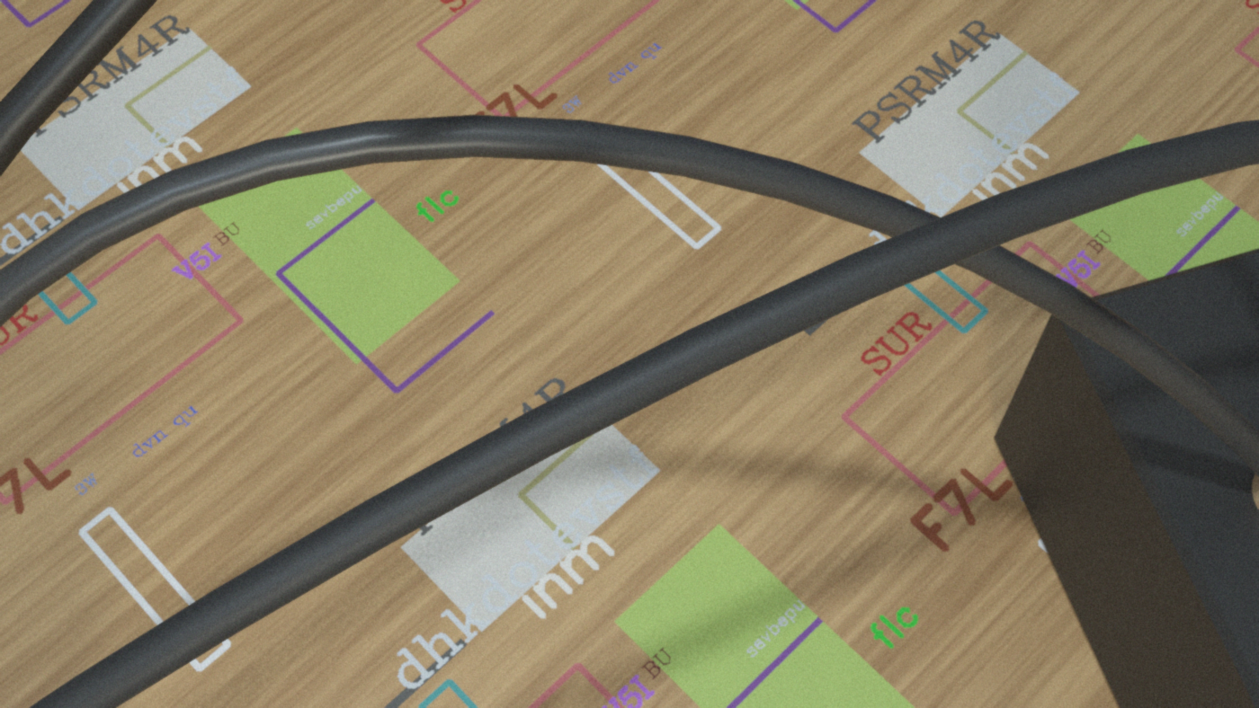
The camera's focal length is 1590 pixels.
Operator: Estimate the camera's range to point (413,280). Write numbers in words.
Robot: Forty-six centimetres.
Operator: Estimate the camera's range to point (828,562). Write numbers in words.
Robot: Forty-two centimetres.
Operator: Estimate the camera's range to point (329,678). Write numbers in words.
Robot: Forty-one centimetres.
